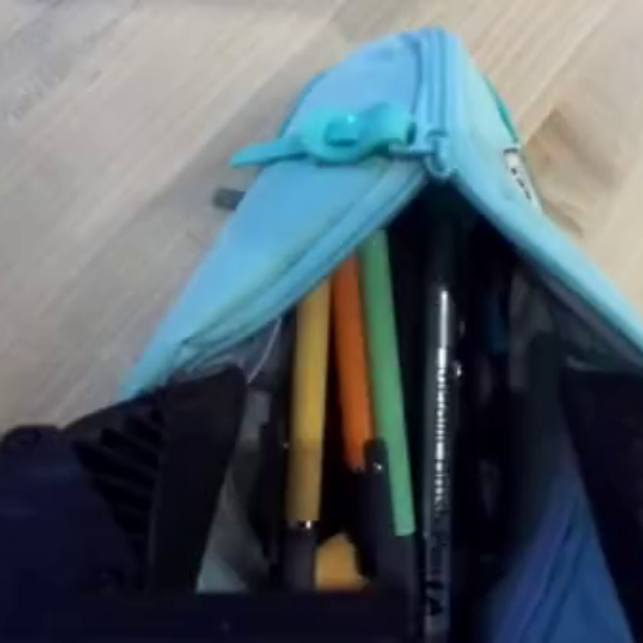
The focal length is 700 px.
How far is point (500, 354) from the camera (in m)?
0.237
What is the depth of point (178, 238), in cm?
24.0
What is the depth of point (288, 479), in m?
0.222
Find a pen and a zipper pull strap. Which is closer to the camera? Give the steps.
Pen: at (309, 328), depth ~ 21.9 cm
Zipper pull strap: at (335, 136), depth ~ 19.7 cm
Compare the depths: 19.7 < 21.9
Closer to the camera: zipper pull strap
